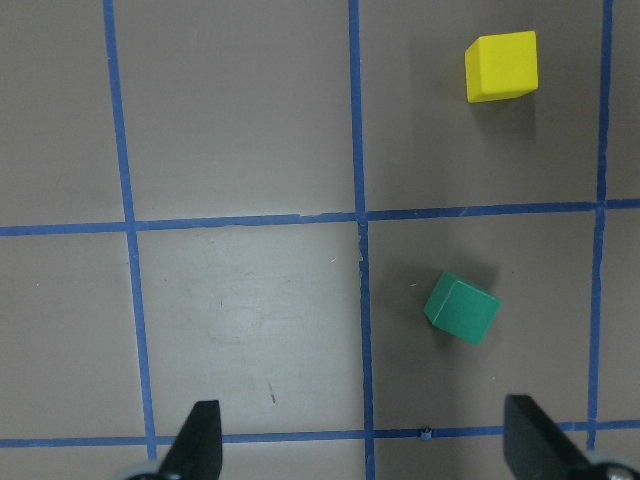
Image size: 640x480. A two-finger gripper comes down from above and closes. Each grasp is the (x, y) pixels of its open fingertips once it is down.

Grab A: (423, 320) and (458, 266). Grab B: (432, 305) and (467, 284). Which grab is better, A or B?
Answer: A

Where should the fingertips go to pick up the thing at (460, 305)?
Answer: [[424, 333], [492, 273]]

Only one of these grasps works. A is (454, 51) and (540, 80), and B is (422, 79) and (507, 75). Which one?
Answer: A

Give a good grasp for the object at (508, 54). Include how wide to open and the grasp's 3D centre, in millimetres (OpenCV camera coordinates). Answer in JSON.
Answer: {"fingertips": [[449, 80], [544, 61]], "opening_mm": 89, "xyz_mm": [157, -157, 436]}

